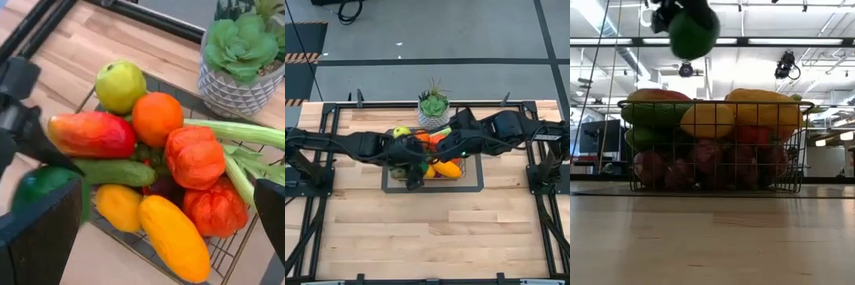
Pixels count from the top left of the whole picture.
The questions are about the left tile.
How much farther forward along the gripper's axis is the yellow-green apple at pixel column 119, row 85 than the fingertips in cm?
Answer: About 25.2 cm
How much farther forward along the gripper's axis is the leek at pixel column 269, row 138 than the fingertips in cm?
Answer: About 19.1 cm
How much farther forward along the gripper's axis is the green succulent at pixel column 245, row 59 than the fingertips in cm?
Answer: About 26.3 cm
Does the green succulent at pixel column 245, row 59 lie on the left-hand or right-hand side of the gripper?
Answer: Right
